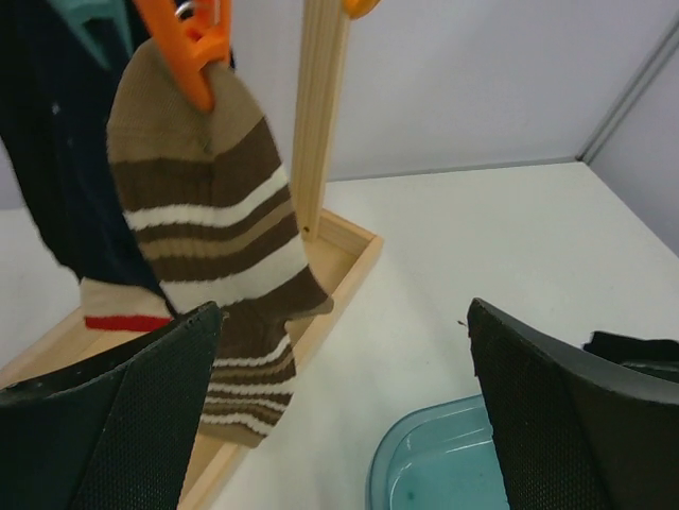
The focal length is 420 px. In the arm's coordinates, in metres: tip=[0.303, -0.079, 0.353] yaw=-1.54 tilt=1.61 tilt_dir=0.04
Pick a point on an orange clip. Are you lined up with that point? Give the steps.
Orange clip: pixel (191, 37)
Going straight down, the gripper lands at: (293, 508)
Offset right in the picture ~ -0.062 m
Offset up in the picture ~ 0.069 m
Picture right, in the arm's axes = (cos(yaw), sin(yaw)) = (cos(-1.54), sin(-1.54)) = (0.031, -1.000)
Picture up, in the arm's axes = (-sin(yaw), cos(yaw)) = (1.000, 0.031)
Move = offset right * picture right + offset up * picture up = -0.062 * (0.031, -1.000) + 0.069 * (1.000, 0.031) = (0.067, 0.064) m
Goal = tip + move = (0.303, -0.079) + (0.067, 0.064) = (0.370, -0.015) m
Distance to move = sqrt(0.067**2 + 0.064**2) = 0.093 m
Lined up (within 0.02 m)? 0.093 >= 0.02, so no
